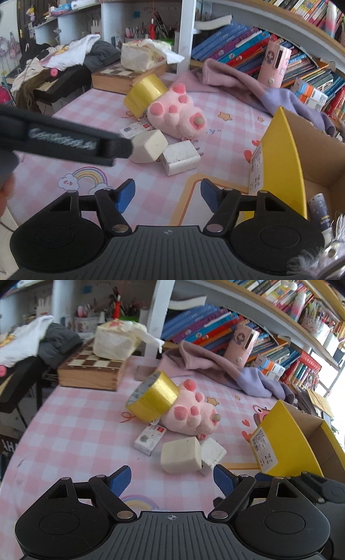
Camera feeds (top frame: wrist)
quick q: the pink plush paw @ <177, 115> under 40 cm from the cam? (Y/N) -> Y
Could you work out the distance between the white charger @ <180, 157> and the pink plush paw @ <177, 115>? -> about 6.9 cm
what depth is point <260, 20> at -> about 43.3 cm
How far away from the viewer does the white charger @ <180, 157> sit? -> about 23.1 cm
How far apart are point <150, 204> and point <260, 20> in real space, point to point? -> about 75.8 cm
